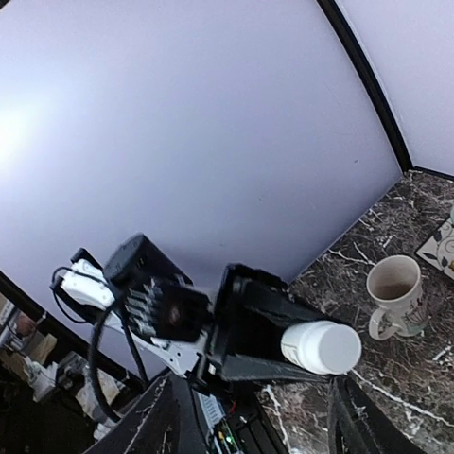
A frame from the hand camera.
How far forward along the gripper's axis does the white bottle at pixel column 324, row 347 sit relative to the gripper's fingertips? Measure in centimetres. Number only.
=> 5.7
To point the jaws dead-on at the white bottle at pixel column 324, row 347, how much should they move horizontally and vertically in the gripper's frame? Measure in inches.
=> 1.5 right and 1.6 down
